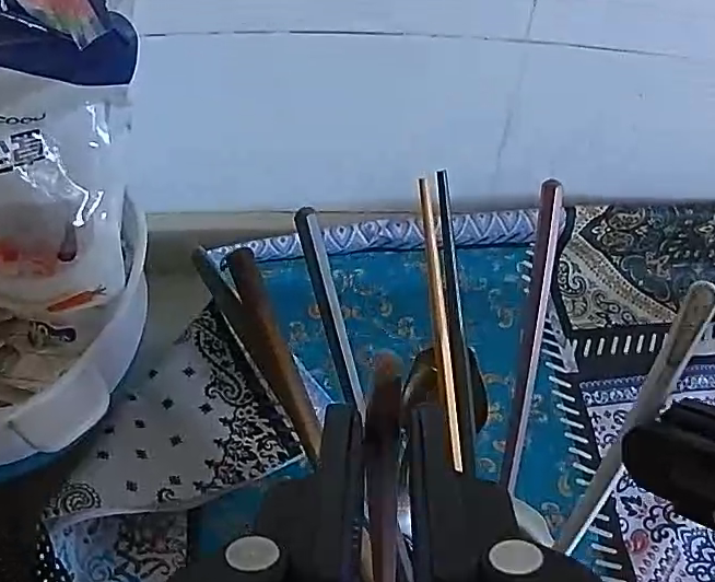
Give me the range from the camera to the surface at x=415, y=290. Around 442 millimeters.
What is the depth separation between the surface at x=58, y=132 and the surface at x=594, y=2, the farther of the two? Around 71 millimeters, I think.
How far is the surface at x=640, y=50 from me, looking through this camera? 340 millimeters from the camera.
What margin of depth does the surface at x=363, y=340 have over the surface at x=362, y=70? Depth difference is 69 millimeters.
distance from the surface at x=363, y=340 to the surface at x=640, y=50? Estimated: 240 millimeters.
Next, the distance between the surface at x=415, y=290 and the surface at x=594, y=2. Close to 215 millimeters.
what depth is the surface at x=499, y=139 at The camera is 385 millimeters from the surface at x=499, y=139.
